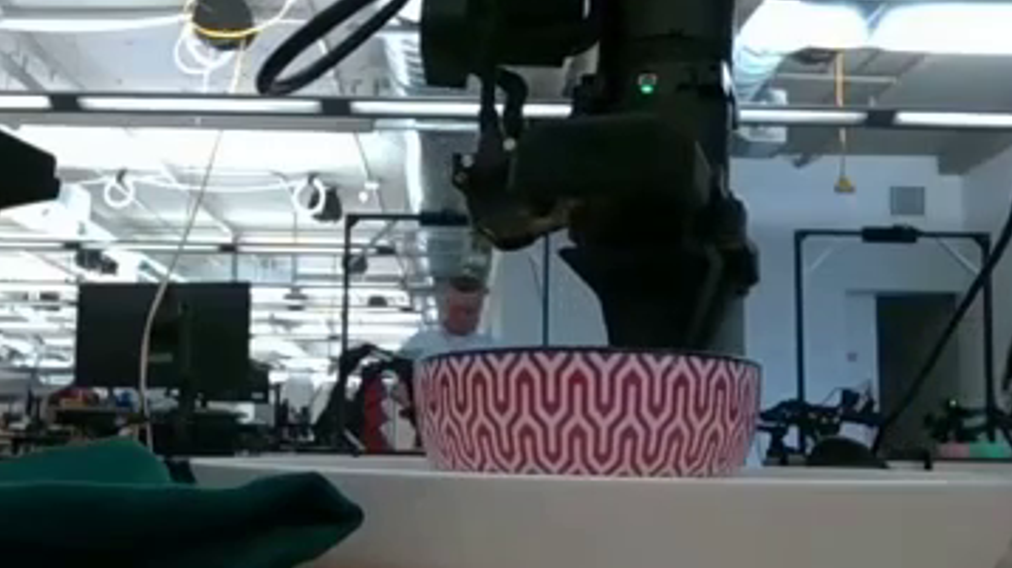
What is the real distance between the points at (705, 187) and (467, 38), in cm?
13.1
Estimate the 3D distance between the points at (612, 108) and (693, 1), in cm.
5.2
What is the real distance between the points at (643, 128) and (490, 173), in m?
0.09
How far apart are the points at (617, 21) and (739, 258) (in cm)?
12.1
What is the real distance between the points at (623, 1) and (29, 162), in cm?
27.7
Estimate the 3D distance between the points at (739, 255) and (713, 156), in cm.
7.2
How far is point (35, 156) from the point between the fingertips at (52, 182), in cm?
2.5
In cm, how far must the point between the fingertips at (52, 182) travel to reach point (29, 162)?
2.5
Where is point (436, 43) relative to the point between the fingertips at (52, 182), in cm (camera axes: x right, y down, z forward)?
19.0, -4.5, -6.7
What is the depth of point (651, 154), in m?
0.29
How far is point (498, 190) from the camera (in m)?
0.39
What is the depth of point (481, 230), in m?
0.40
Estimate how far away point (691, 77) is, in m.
0.36
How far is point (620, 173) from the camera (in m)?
0.29
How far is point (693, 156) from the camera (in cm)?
29.0
